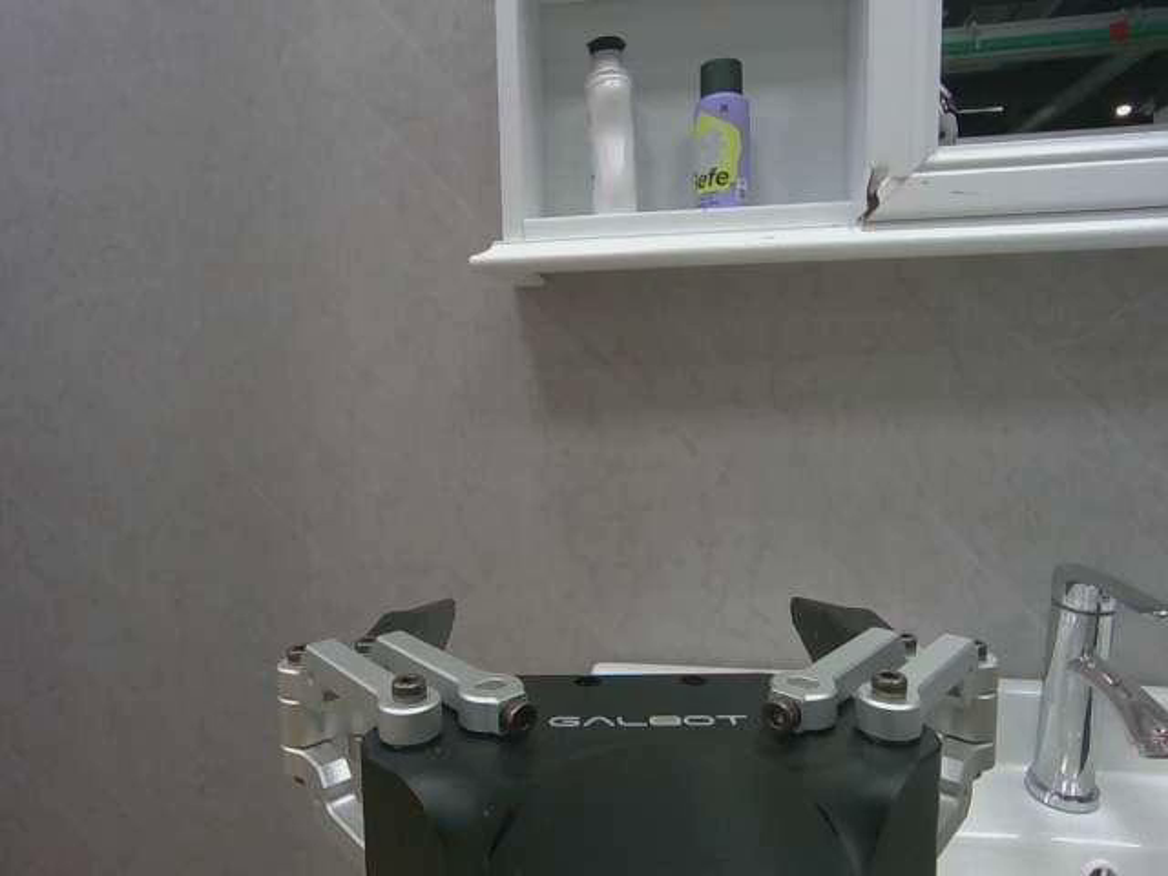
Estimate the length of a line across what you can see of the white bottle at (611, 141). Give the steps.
True size: about 13.5 cm
Edges: (605, 37), (616, 210)
Size in the image = sqrt((616 - 605)^2 + (210 - 37)^2) = 173 px
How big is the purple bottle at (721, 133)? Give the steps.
True size: about 11.0 cm
Edges: (721, 59), (721, 207)
Size in the image = 207 - 59 = 148 px
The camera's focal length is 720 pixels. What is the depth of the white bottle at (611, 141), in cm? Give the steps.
Depth = focal length * true size / size in the image = 720 * 13.5 / 173 = 56.2 cm
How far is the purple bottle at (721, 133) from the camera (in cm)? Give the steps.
Depth = focal length * true size / size in the image = 720 * 11.0 / 148 = 53.5 cm
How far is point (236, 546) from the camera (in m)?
0.72
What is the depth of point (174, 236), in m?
0.68
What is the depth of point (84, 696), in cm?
76.5
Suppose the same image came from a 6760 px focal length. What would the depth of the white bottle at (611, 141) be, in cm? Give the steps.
Depth = focal length * true size / size in the image = 6760 * 13.5 / 173 = 527.5 cm
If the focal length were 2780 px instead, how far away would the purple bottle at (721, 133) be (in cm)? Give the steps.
Depth = focal length * true size / size in the image = 2780 * 11.0 / 148 = 206.6 cm
